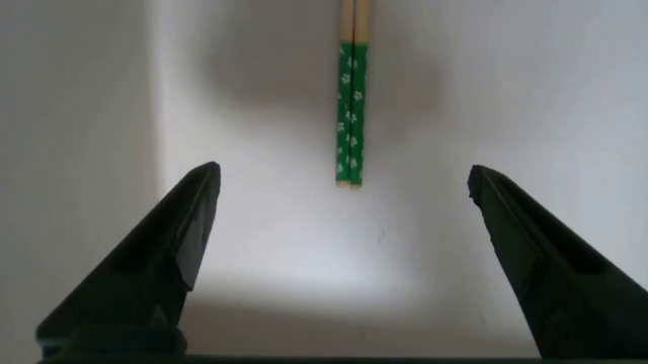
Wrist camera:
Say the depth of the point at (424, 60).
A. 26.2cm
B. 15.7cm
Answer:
B. 15.7cm
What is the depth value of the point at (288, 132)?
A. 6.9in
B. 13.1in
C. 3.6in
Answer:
A. 6.9in
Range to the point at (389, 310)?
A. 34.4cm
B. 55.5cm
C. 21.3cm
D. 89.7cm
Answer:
C. 21.3cm
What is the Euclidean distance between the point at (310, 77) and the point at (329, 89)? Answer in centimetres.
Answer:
1.1cm
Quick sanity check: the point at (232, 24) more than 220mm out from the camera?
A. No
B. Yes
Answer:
A. No
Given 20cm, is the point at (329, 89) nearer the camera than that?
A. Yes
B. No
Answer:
A. Yes
